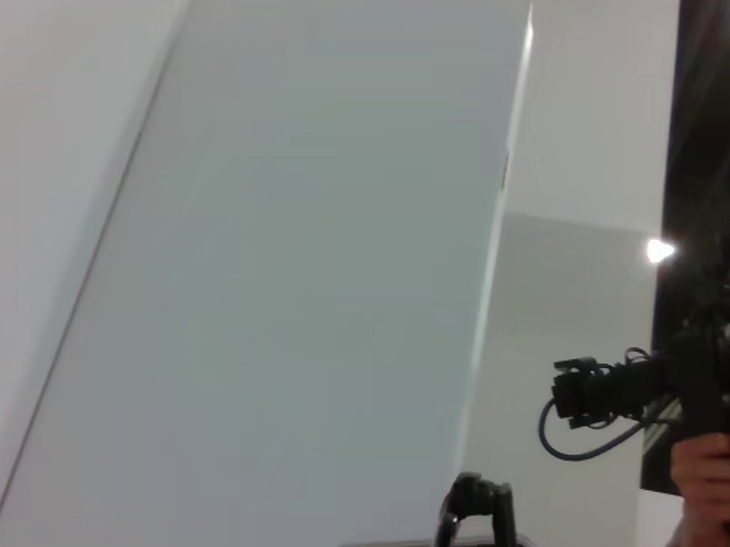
- Find the distance between the surface at 6,531 and the camera. Use cm. Digits only.
= 80.7
- So how far away from us is the surface at 215,18 in this picture, in cm? Digits only.
= 104.4
- Between the surface at 604,288 and the surface at 483,84, what's closest to the camera?
= surface at 483,84
